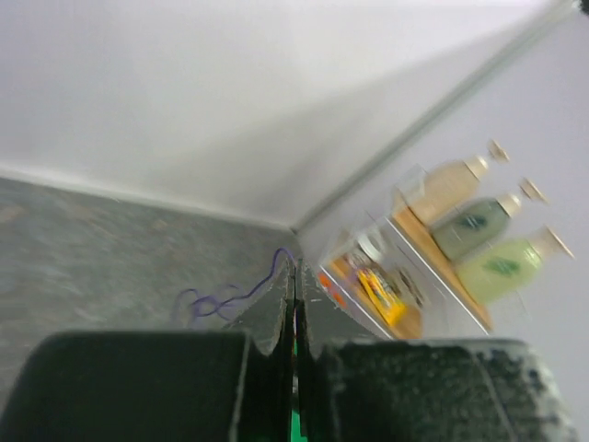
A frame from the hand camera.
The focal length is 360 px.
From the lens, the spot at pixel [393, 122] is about 980 millimeters away.
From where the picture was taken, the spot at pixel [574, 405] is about 723 millimeters away.
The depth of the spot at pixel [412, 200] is 683 millimeters.
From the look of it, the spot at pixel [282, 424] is 72 millimeters from the camera.
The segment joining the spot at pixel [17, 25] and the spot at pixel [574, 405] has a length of 1163 millimeters.
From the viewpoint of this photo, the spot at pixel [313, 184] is 1079 millimeters away.
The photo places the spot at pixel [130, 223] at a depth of 763 millimeters.
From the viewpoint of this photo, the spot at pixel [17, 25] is 490 millimeters away.
